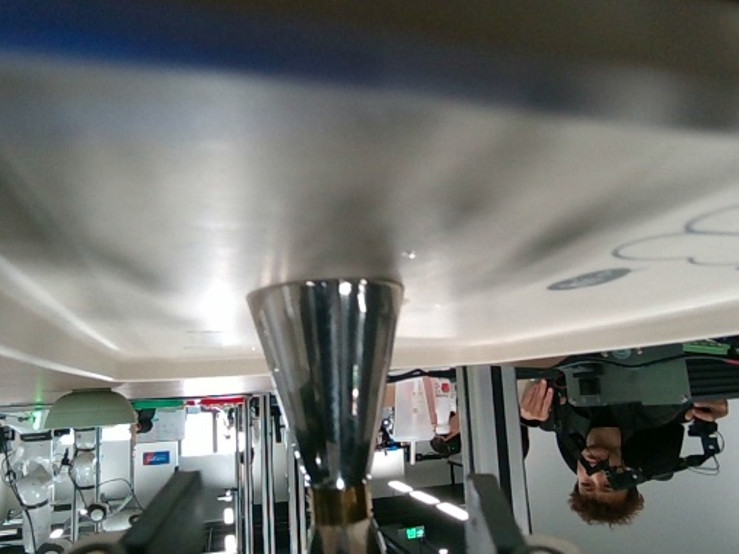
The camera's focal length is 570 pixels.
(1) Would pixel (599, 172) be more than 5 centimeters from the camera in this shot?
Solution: yes
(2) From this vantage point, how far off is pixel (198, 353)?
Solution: about 29.2 centimeters
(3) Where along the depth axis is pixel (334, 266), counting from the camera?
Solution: about 11.7 centimeters
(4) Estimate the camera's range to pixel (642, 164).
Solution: about 7.3 centimeters
